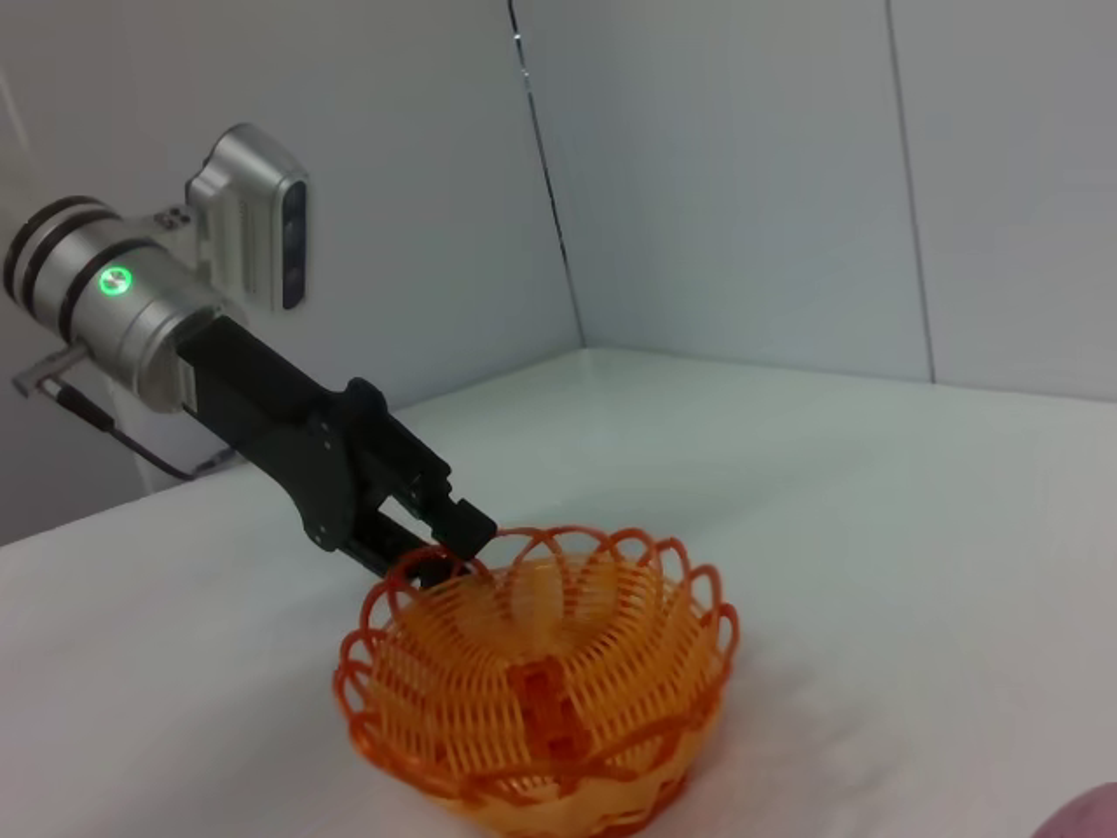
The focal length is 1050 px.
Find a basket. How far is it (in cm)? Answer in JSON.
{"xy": [541, 693], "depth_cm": 37.2}
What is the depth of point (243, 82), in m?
0.81
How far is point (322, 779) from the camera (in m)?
0.36
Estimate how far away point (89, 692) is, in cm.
47.3
